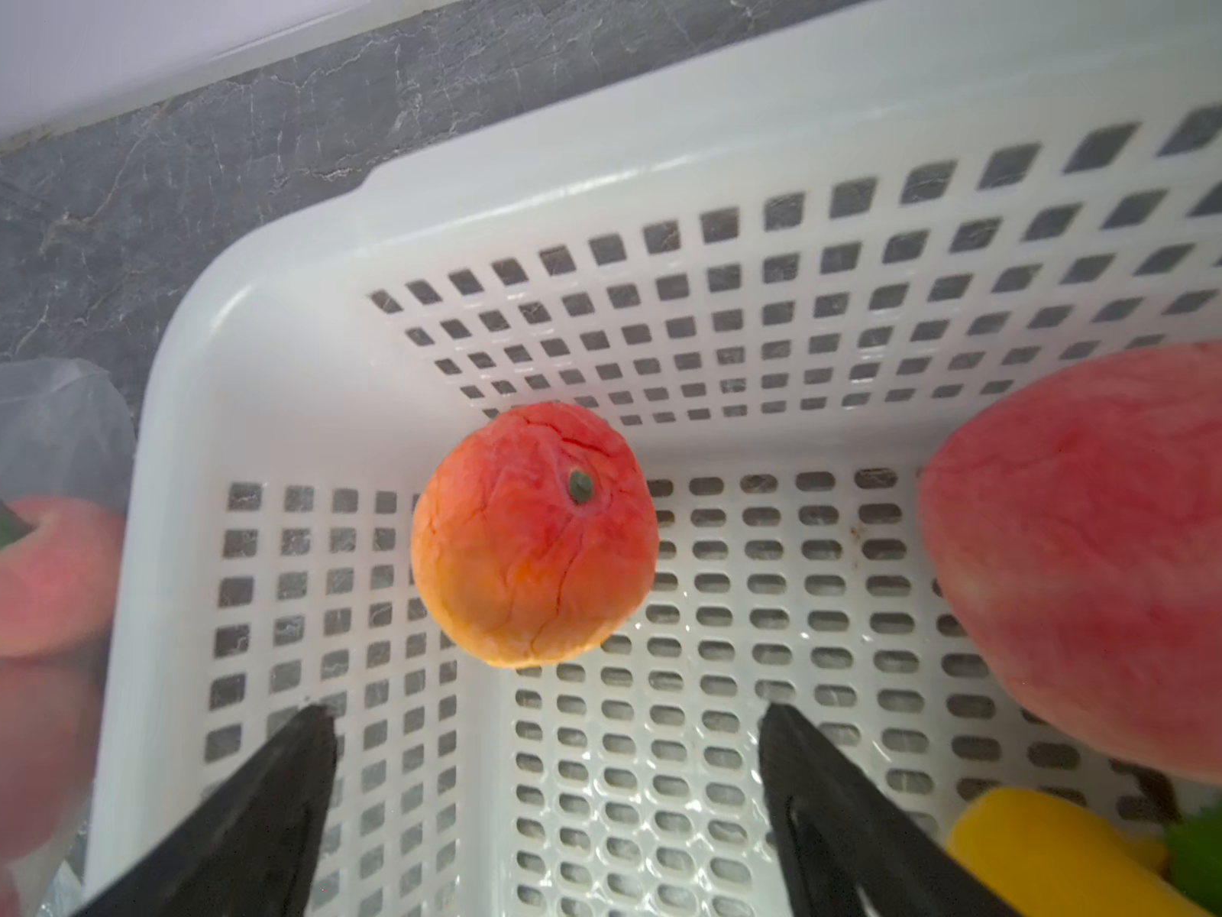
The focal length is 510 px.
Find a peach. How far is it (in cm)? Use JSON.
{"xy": [532, 530], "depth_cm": 11.5}
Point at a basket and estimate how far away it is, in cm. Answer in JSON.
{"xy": [518, 197], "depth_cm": 9.0}
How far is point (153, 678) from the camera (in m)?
0.11
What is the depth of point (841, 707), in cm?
14.6
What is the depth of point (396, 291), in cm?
11.3
